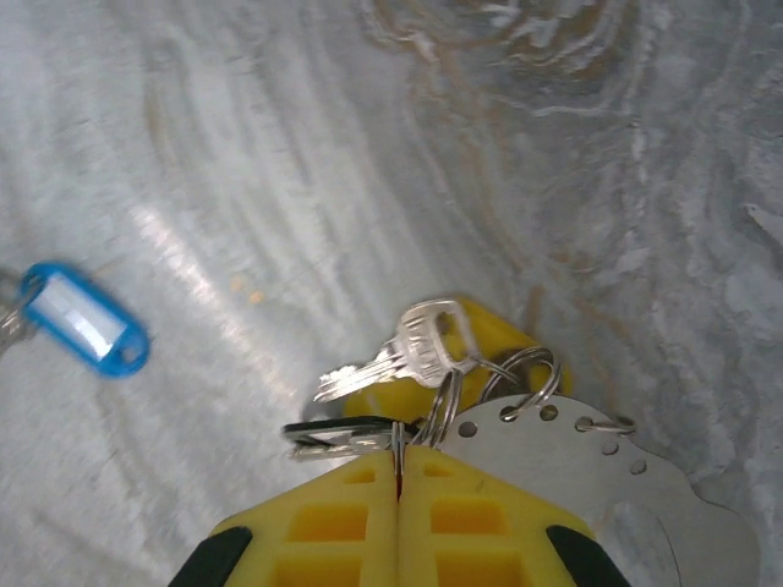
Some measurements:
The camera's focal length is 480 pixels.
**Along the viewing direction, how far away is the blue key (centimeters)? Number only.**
16

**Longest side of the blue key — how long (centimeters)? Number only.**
5

